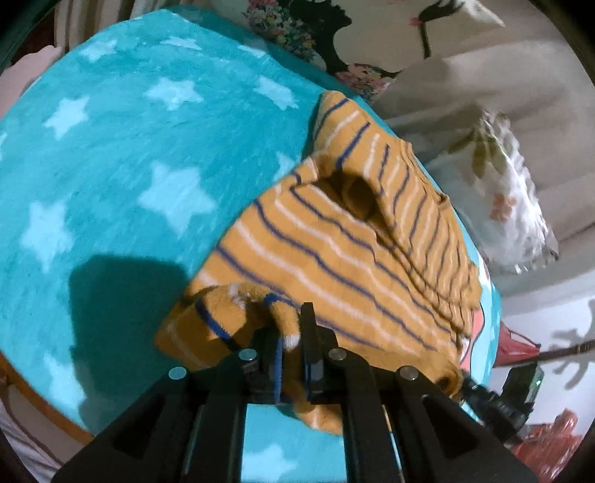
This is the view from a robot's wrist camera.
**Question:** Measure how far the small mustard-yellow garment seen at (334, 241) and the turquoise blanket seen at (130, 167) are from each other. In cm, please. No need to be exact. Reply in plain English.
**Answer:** Around 19 centimeters.

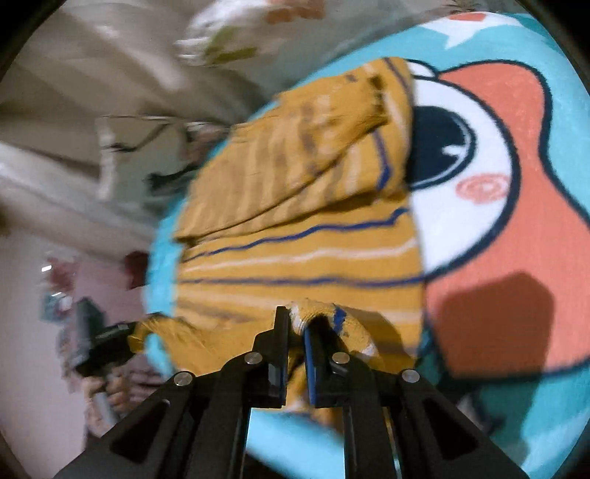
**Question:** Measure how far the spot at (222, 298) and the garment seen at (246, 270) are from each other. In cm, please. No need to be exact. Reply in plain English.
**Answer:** Around 5 centimeters.

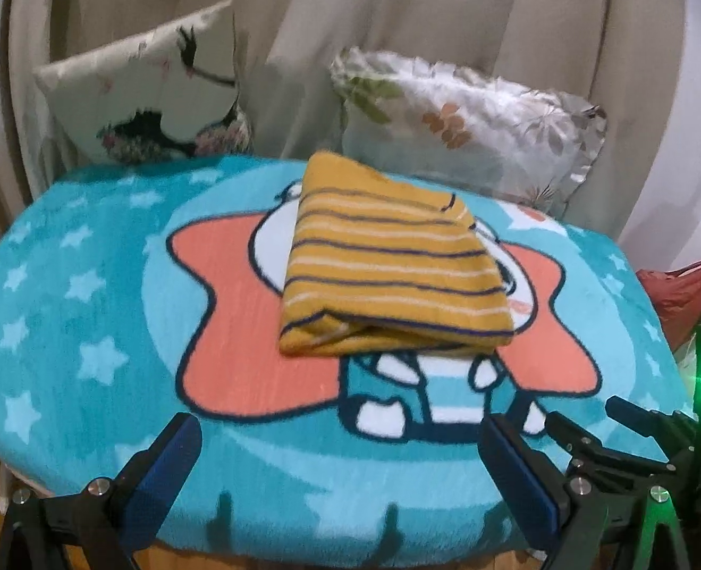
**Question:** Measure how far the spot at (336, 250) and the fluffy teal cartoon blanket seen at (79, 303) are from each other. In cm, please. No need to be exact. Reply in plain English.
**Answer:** Around 28 centimeters.

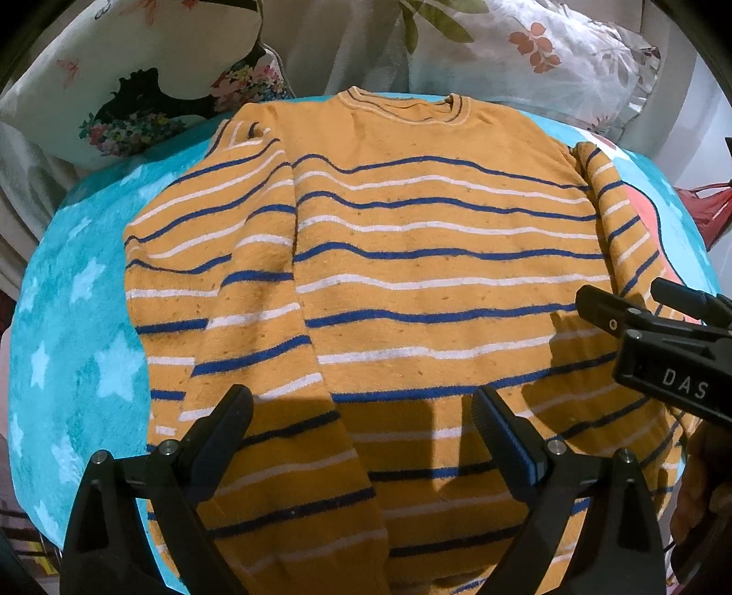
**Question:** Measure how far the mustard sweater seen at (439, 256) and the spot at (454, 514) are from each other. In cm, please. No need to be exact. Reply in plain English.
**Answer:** Around 14 centimeters.

